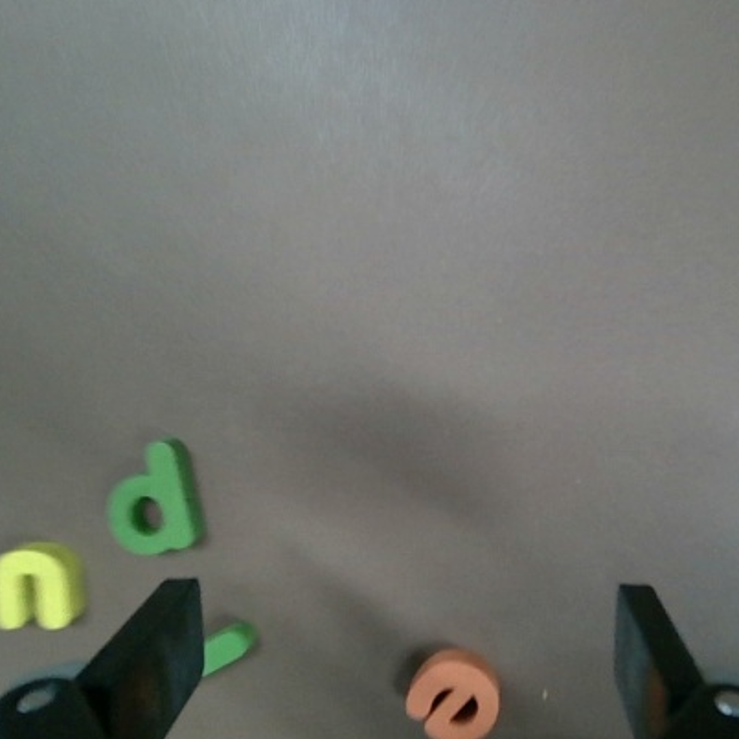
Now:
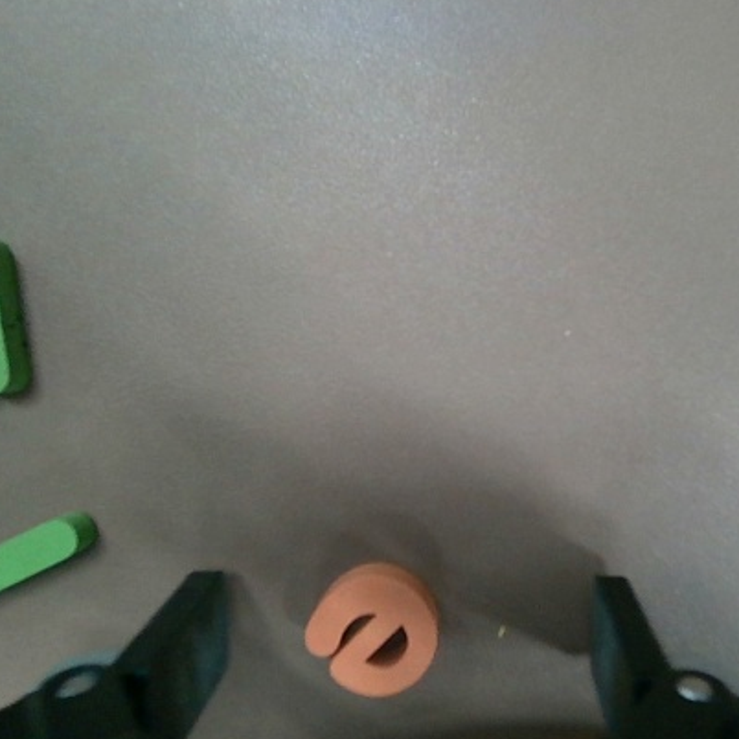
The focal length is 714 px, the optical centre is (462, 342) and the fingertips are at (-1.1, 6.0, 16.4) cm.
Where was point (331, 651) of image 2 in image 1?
[425, 716]
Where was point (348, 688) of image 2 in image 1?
out of view
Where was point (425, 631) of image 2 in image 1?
[490, 698]
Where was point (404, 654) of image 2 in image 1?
[476, 715]
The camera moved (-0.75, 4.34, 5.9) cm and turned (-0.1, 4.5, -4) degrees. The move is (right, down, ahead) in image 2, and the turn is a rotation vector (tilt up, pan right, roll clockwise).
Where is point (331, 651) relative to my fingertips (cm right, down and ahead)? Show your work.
In image 1: (425, 716)
Lens distortion: small
Without the rotation = (425, 716) rotated by (0.1, -4.5, 4) degrees = (342, 712)
Parallax in y = 712 - 651 = 61 px
Pixels from centre = 712 - 342 = 370 px
Depth = (focal length · move down - pixels from centre · move ahead) / parallax = (714 · 4.34 - 370 · 5.9) / 61 = (3098.76 - 2183) / 61 = 915.76 / 61 = 15.0 cm
Right of the camera = (x - centre x) · depth / focal length = (331 - 462) · 15.0 / 714 = -2.8 cm
Down from the camera = (y - centre y) · depth / focal length = (651 - 342) · 15.0 / 714 = 6.5 cm
From the fingertips = (right, down, depth) - fingertips = (-2.8, 6.5, 15.0) - (-1.1, 6.0, 16.4) = (-1.7, 0.5, -1.4) cm
If I closed now, would that point be between the fingertips? yes
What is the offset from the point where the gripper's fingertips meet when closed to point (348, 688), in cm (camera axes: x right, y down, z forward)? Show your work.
In image 1: out of view, so can't triangulate
Depth by eye ≈ 14.5 cm
Right of the camera = (x - centre x) · depth / focal length = (348 - 462) · 14.5 / 714 = -2.3 cm
Down from the camera = (y - centre y) · depth / focal length = (688 - 342) · 14.5 / 714 = 7.0 cm
From the fingertips = (right, down, depth) - fingertips = (-2.3, 7.0, 14.5) - (-1.1, 6.0, 16.4) = (-1.2, 1.0, -1.9) cm
If I closed now, would that point be between the fingertips? yes
